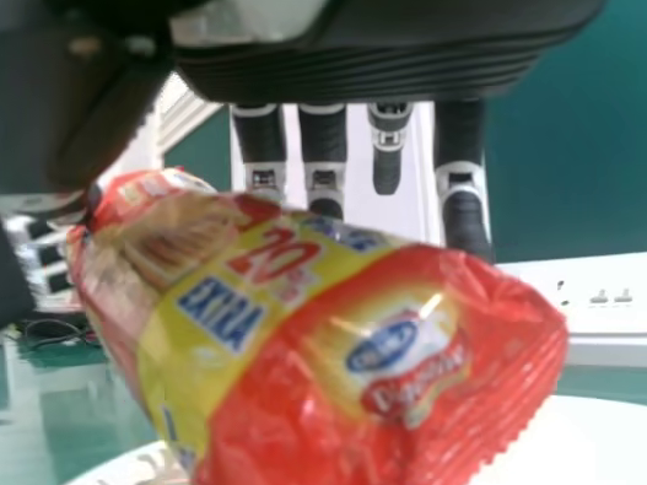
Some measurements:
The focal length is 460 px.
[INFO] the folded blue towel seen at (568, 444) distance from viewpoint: Not in the image.
[INFO] plate pixel: (616, 443)
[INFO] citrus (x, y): Not in frame.
